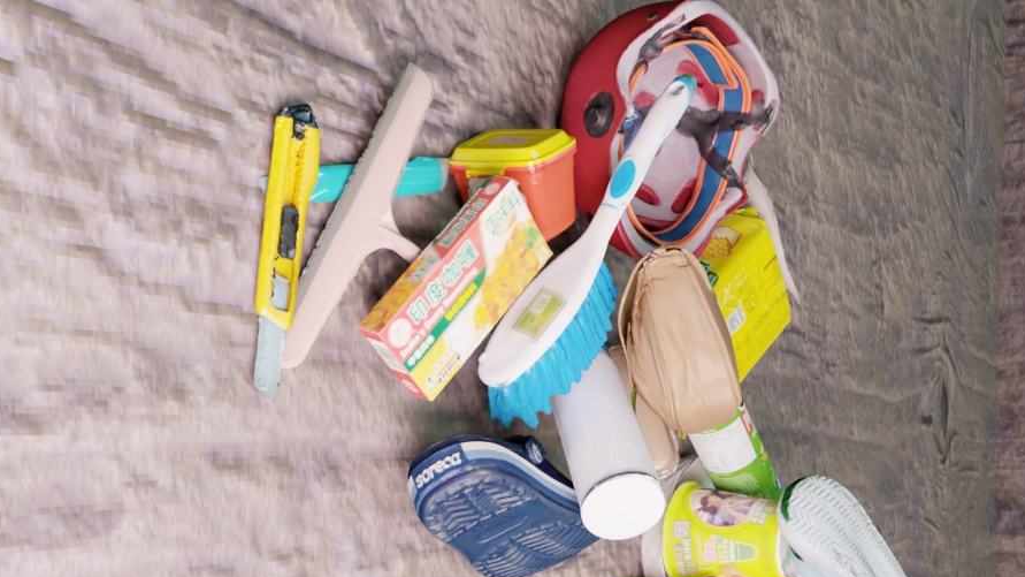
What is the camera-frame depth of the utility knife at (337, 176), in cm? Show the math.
Opposite edges: (261, 189), (448, 173)
Actual size across the view ≈ 13.5 cm
Size in the image = √((448 - 261)² + (189 - 173)²) = 188 px
Focal length ≈ 1060 px
Depth = focal length × actual size / size in the image = 1060 × 13.5 / 188 = 76.1 cm
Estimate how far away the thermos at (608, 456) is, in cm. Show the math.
Opposite edges: (584, 370), (642, 534)
Actual size across the view ≈ 14.6 cm
Size in the image = √((642 - 584)² + (534 - 370)²) = 174 px
Depth = focal length × actual size / size in the image = 1060 × 14.6 / 174 = 88.9 cm
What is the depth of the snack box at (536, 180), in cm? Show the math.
Opposite edges: (449, 172), (574, 173)
Actual size across the view ≈ 10.1 cm
Size in the image = √((574 - 449)² + (173 - 172)²) = 125 px
Depth = focal length × actual size / size in the image = 1060 × 10.1 / 125 = 85.6 cm
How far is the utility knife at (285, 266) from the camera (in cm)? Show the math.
Opposite edges: (302, 103), (259, 389)
Actual size across the view ≈ 18.9 cm
Size in the image = √((302 - 259)² + (389 - 103)²) = 289 px
Depth = focal length × actual size / size in the image = 1060 × 18.9 / 289 = 69.3 cm
